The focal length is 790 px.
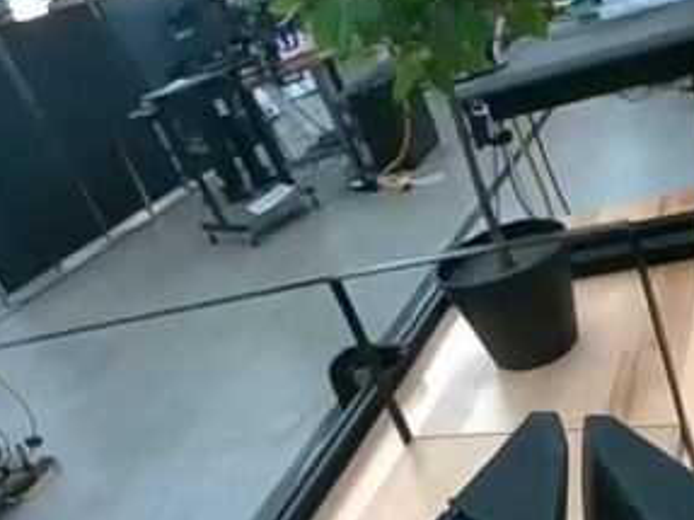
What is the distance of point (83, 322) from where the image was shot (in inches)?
182.88

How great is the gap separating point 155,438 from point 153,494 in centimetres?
37.3

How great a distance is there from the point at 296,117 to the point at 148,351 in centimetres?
197.8

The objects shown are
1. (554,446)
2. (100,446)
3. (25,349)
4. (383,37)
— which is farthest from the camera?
(25,349)

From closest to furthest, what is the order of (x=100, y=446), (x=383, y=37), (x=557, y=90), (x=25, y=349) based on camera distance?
(x=383, y=37) < (x=557, y=90) < (x=100, y=446) < (x=25, y=349)

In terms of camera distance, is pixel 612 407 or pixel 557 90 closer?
pixel 612 407

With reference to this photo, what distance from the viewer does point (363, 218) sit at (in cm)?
432.9

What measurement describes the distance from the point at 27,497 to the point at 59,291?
261.8 cm

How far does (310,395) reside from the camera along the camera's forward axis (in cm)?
281.2

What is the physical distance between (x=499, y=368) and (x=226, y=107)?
4.46 m

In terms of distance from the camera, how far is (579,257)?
0.78 metres

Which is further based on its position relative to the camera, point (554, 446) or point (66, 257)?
point (66, 257)

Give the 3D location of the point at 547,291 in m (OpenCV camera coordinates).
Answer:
(0.166, 0.026, 0.631)

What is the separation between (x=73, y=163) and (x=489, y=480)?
568.8 centimetres

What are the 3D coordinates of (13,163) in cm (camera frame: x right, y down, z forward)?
(-197.8, -57.4, 527.8)

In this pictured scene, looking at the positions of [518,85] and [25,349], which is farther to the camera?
[25,349]

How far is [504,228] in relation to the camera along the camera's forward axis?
708 millimetres

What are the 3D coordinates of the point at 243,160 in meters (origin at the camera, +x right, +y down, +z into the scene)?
(-0.599, -0.597, 5.047)

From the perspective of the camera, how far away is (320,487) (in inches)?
24.14

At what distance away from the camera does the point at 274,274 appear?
13.384 ft

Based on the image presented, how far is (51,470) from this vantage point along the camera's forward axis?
3.13m

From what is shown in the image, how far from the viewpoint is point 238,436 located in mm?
2757

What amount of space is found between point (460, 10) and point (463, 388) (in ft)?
1.05
